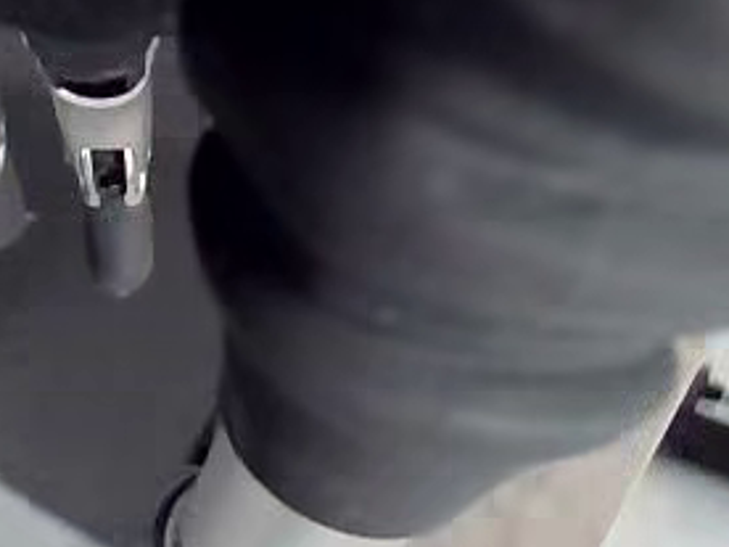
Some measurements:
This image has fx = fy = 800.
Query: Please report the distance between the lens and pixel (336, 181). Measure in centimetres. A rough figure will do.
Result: 7
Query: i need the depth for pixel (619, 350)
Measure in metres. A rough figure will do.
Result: 0.08
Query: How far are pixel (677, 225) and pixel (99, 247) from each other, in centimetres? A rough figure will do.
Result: 13
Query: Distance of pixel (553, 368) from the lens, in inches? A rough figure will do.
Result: 3
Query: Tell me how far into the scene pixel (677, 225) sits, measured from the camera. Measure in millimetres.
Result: 72
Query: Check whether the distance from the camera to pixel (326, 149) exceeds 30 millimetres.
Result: Yes
